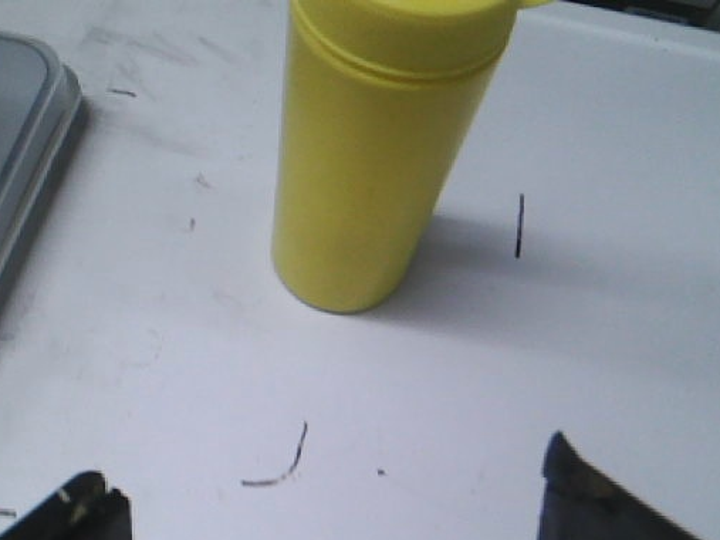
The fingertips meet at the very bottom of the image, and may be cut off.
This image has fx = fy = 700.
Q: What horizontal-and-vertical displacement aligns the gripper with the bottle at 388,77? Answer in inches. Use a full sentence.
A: To aim the arm at the bottle at 388,77, jog it 0.6 in to the right and 2.6 in up.
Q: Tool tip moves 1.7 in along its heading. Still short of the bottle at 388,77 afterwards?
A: Yes.
